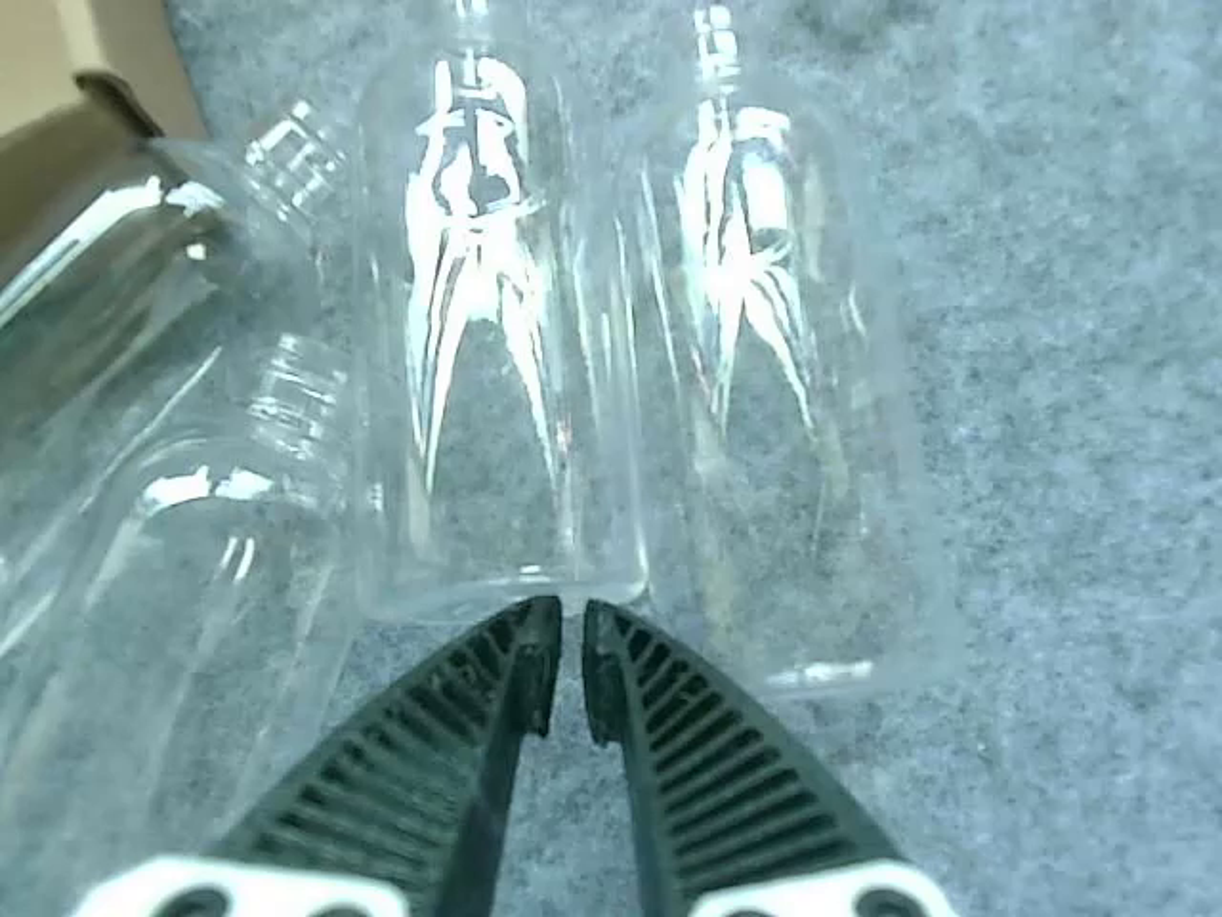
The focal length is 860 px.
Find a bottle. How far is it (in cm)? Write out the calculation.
Location: (503, 467)
Endpoints: (368, 313), (611, 306)
Size in the image = sqrt((611 - 368)^2 + (313 - 306)^2) = 243 px
Physical size: about 4.6 cm
Distance = focal length * physical size / size in the image = 860 * 4.6 / 243 = 16.3 cm
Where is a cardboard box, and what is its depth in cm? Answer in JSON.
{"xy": [90, 67], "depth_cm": 13.1}
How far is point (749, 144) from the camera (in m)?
0.164
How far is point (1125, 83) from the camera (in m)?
0.161
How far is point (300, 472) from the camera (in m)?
0.157
